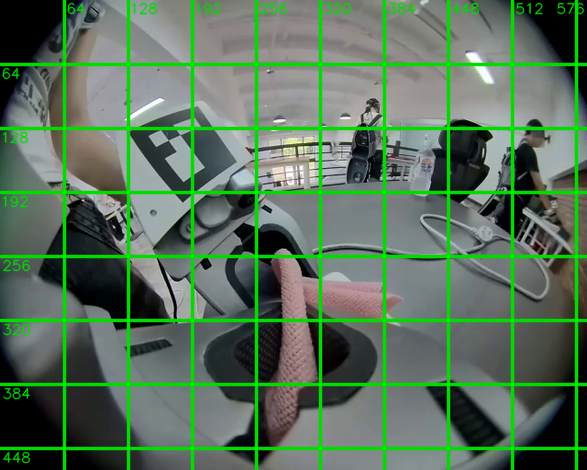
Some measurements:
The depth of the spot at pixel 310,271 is 6 inches.
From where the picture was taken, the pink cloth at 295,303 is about 3 inches away.
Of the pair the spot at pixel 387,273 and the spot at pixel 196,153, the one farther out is the spot at pixel 387,273.
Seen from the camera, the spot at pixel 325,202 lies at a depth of 16 inches.
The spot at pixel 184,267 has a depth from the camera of 3 inches.
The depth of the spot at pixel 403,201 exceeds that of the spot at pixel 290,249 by 9 inches.
